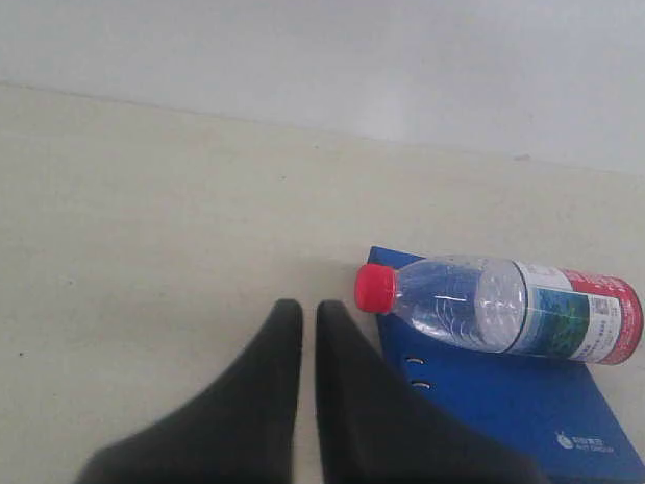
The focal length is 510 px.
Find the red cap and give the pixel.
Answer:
(374, 288)

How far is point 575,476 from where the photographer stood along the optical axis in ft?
1.01

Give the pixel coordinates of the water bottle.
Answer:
[501,306]

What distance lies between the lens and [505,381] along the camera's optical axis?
357 mm

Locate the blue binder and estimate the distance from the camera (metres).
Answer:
(518, 409), 0.340 metres

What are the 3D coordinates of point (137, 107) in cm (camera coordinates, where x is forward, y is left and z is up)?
(65.6, 23.9, 17.3)

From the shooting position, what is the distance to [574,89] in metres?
0.66

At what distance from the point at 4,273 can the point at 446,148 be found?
21.32 inches

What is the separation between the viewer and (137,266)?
16.22 inches

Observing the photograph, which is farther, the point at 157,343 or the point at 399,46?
the point at 399,46

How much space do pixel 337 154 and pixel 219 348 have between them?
0.35 meters

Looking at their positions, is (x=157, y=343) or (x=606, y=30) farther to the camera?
(x=606, y=30)

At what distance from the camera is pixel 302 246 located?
1.540 ft

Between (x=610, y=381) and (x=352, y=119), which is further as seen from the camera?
(x=352, y=119)

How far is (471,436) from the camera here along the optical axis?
0.06 m

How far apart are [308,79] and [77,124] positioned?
0.911 ft

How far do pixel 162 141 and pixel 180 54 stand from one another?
112mm

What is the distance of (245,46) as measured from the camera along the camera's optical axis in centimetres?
60.5

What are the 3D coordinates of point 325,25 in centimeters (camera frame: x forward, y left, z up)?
(59.2, -0.4, 25.3)

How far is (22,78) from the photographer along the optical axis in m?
0.63
